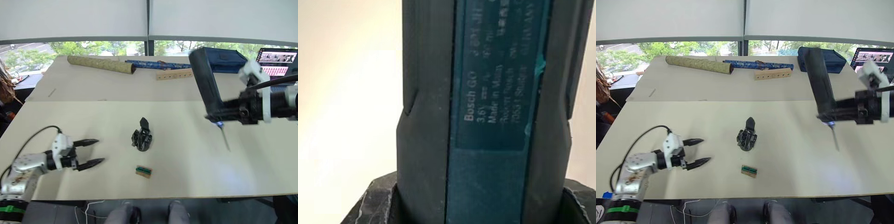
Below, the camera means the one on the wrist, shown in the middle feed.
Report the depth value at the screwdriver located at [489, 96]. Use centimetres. I'd estimate 5.9 centimetres.
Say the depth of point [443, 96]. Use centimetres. 6.0 centimetres from the camera.
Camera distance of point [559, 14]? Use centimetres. 5.8 centimetres from the camera.
